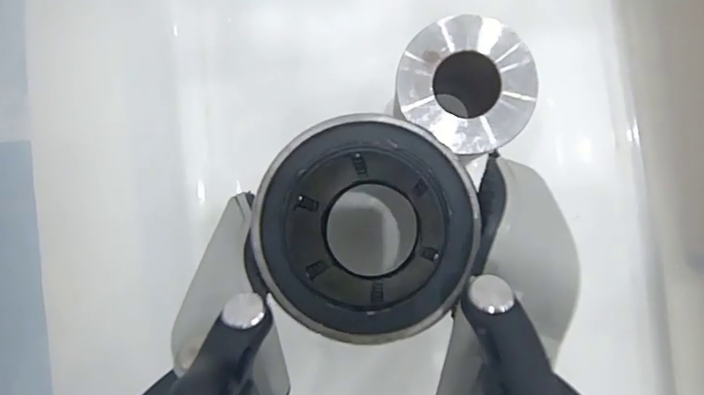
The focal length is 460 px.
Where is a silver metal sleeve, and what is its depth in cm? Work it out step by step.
Pixel: (469, 91)
Edge pixels: (410, 42), (528, 120)
Apparent size = √((528 − 410)² + (120 − 42)²) = 141 px
Actual size ≈ 3.8 cm
Depth = focal length × actual size / apparent size = 460 × 3.8 / 141 = 12.4 cm
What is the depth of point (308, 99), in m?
0.172
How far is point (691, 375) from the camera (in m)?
0.158
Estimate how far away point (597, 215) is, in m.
0.169
